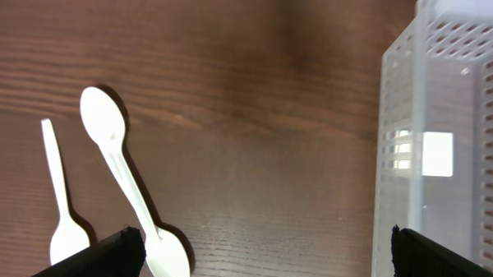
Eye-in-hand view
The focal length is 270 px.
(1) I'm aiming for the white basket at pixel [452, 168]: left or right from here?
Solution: right
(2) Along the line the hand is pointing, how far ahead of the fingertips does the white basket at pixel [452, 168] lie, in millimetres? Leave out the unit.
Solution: 170
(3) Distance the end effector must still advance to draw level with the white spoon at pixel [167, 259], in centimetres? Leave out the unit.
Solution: 11.5
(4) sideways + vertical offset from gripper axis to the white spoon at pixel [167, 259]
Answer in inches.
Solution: 3.8 to the left, 5.5 down
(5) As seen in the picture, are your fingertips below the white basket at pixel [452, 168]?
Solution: yes
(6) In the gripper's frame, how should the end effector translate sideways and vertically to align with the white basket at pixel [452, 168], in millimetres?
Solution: 197 to the right, 68 down
